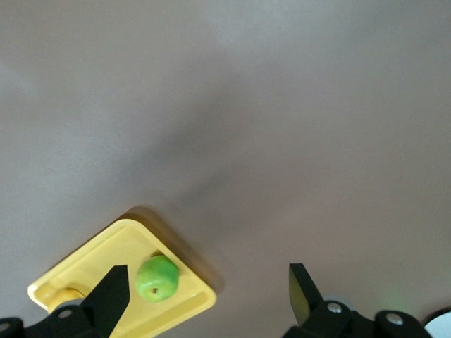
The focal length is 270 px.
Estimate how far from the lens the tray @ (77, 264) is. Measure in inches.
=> ~22in.
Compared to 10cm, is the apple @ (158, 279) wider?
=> No.
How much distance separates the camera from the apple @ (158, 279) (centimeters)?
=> ~49cm.
